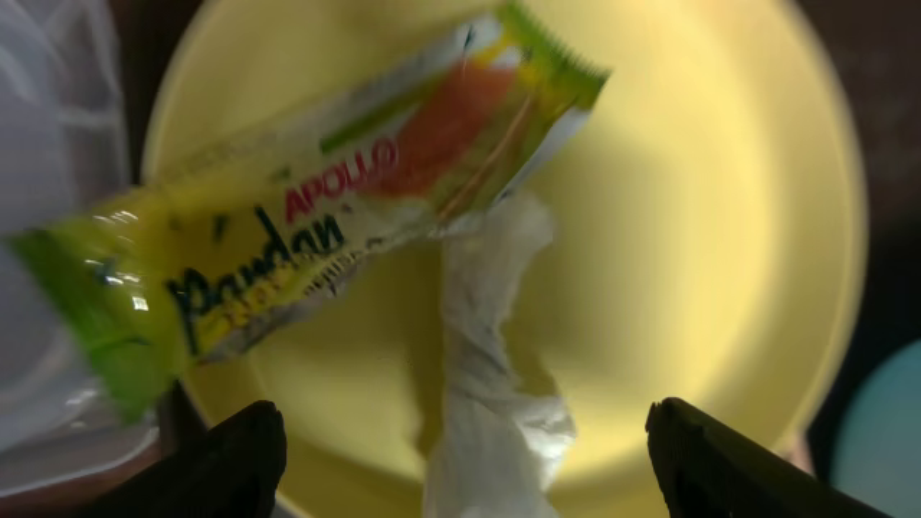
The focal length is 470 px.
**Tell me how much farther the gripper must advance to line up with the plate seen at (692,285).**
5.1 cm

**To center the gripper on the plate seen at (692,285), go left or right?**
right

